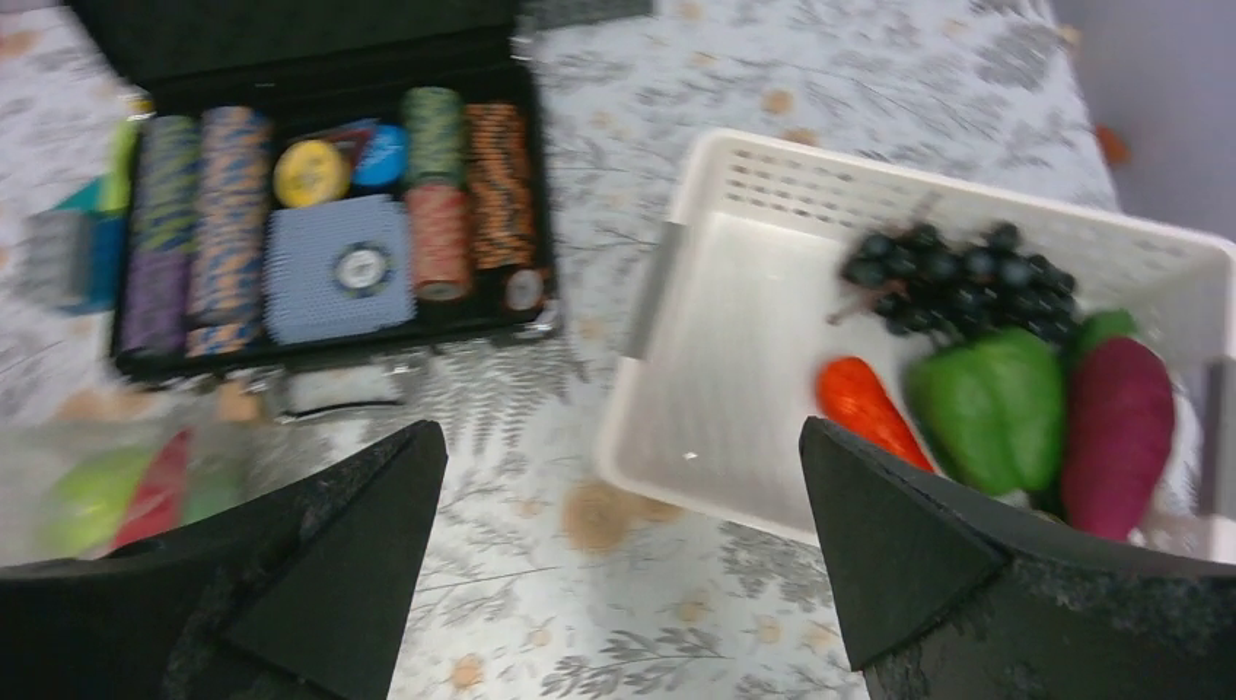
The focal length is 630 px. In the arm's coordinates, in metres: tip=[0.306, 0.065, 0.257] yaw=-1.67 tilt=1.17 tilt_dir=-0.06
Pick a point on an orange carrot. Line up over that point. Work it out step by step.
Orange carrot: at (851, 397)
Where the gripper would land: (653, 493)
Offset right in the image ≈ 0.113 m
Offset up in the image ≈ 0.056 m
Image right, in the arm's axes = (cos(yaw), sin(yaw)) = (cos(-1.67), sin(-1.67)) = (-0.099, -0.995)
Image up, in the arm's axes = (-sin(yaw), cos(yaw)) = (0.995, -0.099)
Move = offset right * image right + offset up * image up = 0.113 * (-0.099, -0.995) + 0.056 * (0.995, -0.099) = (0.045, -0.118) m
Target = tip + move = (0.306, 0.065) + (0.045, -0.118) = (0.351, -0.053) m
Length of the move = sqrt(0.045^2 + (-0.118)^2) = 0.126 m
Lined up before the move (within 0.02 m)? 0.126 >= 0.02, so no
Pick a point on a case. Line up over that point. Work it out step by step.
Case: at (319, 61)
Where the gripper would land: (653, 493)
Offset right in the image ≈ -0.236 m
Offset up in the image ≈ 0.306 m
Image right, in the arm's axes = (cos(yaw), sin(yaw)) = (cos(-1.67), sin(-1.67)) = (-0.099, -0.995)
Image up, in the arm's axes = (-sin(yaw), cos(yaw)) = (0.995, -0.099)
Move = offset right * image right + offset up * image up = -0.236 * (-0.099, -0.995) + 0.306 * (0.995, -0.099) = (0.328, 0.205) m
Target = tip + move = (0.306, 0.065) + (0.328, 0.205) = (0.634, 0.270) m
Length of the move = sqrt(0.328^2 + 0.205^2) = 0.387 m
Lined up before the move (within 0.02 m)? 0.387 >= 0.02, so no
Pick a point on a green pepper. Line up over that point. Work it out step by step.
Green pepper: at (984, 390)
Where the gripper would land: (653, 493)
Offset right in the image ≈ 0.175 m
Offset up in the image ≈ 0.054 m
Image right, in the arm's axes = (cos(yaw), sin(yaw)) = (cos(-1.67), sin(-1.67)) = (-0.099, -0.995)
Image up, in the arm's axes = (-sin(yaw), cos(yaw)) = (0.995, -0.099)
Move = offset right * image right + offset up * image up = 0.175 * (-0.099, -0.995) + 0.054 * (0.995, -0.099) = (0.036, -0.179) m
Target = tip + move = (0.306, 0.065) + (0.036, -0.179) = (0.342, -0.114) m
Length of the move = sqrt(0.036^2 + (-0.179)^2) = 0.183 m
Lined up before the move (within 0.02 m)? 0.183 >= 0.02, so no
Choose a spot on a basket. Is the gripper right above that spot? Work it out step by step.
Basket: at (779, 203)
Where the gripper would land: (653, 493)
Offset right in the image ≈ 0.080 m
Offset up in the image ≈ 0.184 m
Image right, in the arm's axes = (cos(yaw), sin(yaw)) = (cos(-1.67), sin(-1.67)) = (-0.099, -0.995)
Image up, in the arm's axes = (-sin(yaw), cos(yaw)) = (0.995, -0.099)
Move = offset right * image right + offset up * image up = 0.080 * (-0.099, -0.995) + 0.184 * (0.995, -0.099) = (0.175, -0.098) m
Target = tip + move = (0.306, 0.065) + (0.175, -0.098) = (0.481, -0.033) m
Length of the move = sqrt(0.175^2 + (-0.098)^2) = 0.201 m
Lined up (within 0.02 m)? 0.201 >= 0.02, so no
